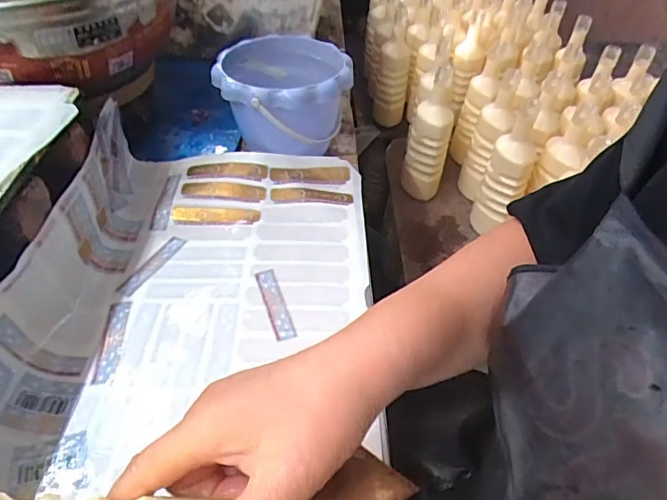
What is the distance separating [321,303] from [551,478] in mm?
265

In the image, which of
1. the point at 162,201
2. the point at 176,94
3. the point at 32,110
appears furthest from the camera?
the point at 176,94

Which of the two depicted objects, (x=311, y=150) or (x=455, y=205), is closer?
(x=311, y=150)

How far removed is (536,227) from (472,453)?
172mm

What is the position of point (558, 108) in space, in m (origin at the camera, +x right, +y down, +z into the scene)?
(0.455, -0.286, 0.983)

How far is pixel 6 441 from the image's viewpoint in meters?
0.333

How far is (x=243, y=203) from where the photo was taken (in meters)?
0.526

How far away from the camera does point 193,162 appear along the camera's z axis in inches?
21.98

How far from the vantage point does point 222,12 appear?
0.705 metres

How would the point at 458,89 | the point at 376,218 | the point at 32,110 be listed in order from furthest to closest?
the point at 376,218 → the point at 458,89 → the point at 32,110

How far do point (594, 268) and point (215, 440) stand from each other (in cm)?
18.5

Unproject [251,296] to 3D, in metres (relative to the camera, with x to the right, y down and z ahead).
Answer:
(-0.075, 0.043, 0.440)

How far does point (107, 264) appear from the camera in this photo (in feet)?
1.529

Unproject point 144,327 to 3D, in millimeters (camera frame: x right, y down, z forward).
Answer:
(-161, 66, 413)

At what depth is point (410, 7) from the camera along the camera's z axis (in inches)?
50.72

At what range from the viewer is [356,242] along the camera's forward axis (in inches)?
19.50

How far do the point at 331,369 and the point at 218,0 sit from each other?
0.633 meters

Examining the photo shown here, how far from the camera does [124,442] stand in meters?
0.345

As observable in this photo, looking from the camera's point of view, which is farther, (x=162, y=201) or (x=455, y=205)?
(x=455, y=205)

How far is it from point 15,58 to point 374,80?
3.028 ft

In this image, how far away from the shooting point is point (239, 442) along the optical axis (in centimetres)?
21.5

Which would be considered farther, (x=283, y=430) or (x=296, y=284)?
(x=296, y=284)

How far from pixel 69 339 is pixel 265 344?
161 millimetres
